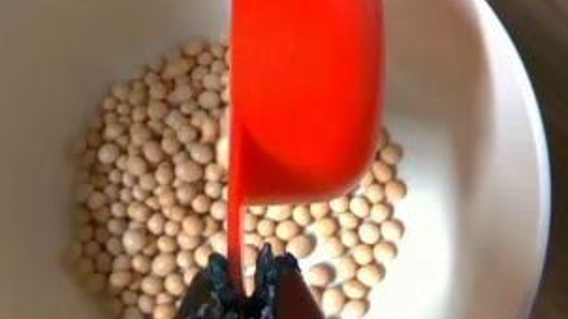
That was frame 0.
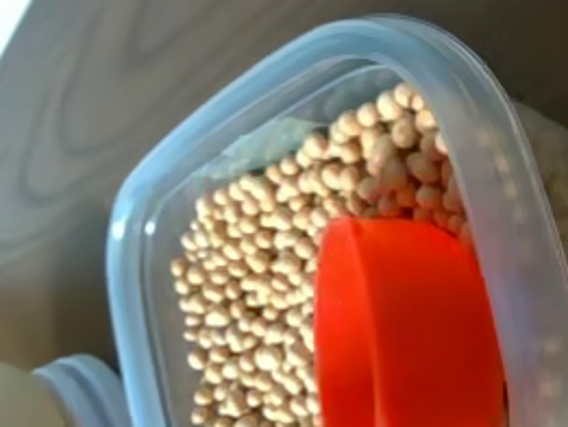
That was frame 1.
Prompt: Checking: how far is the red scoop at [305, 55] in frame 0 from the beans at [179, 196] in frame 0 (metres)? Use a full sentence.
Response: The distance from the red scoop at [305, 55] in frame 0 to the beans at [179, 196] in frame 0 is 0.116 meters.

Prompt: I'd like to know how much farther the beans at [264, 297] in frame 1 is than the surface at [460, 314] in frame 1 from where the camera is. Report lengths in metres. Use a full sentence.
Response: The offset in depth of the beans at [264, 297] in frame 1 relative to the surface at [460, 314] in frame 1 is 0.079 meters.

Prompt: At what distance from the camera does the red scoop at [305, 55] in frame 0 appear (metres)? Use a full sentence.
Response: The distance from the camera to the red scoop at [305, 55] in frame 0 comes out to 0.101 meters.

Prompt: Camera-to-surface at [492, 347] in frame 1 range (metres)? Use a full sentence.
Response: The camera is separated from the surface at [492, 347] in frame 1 by 0.134 meters.

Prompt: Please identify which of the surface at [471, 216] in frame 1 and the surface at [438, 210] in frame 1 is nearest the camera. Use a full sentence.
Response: Between the surface at [438, 210] in frame 1 and the surface at [471, 216] in frame 1, the nearer to the camera turns out to be the surface at [471, 216] in frame 1.

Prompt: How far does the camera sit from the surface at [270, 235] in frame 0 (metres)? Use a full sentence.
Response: The distance from the camera to the surface at [270, 235] in frame 0 is 0.206 meters.

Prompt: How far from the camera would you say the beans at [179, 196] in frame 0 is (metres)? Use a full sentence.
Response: From where the picture was taken, the beans at [179, 196] in frame 0 is about 0.206 meters away.

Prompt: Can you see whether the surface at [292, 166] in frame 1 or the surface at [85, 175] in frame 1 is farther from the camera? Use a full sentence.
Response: Of the surface at [292, 166] in frame 1 and the surface at [85, 175] in frame 1, the one farther from the camera is the surface at [85, 175] in frame 1.

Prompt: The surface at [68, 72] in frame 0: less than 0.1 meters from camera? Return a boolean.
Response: false

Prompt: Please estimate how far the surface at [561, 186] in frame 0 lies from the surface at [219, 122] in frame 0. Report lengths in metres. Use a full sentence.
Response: The 3D distance between the surface at [561, 186] in frame 0 and the surface at [219, 122] in frame 0 comes to 0.135 meters.

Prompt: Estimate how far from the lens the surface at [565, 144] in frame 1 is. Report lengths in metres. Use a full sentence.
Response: The image puts the surface at [565, 144] in frame 1 at a depth of 0.166 meters.

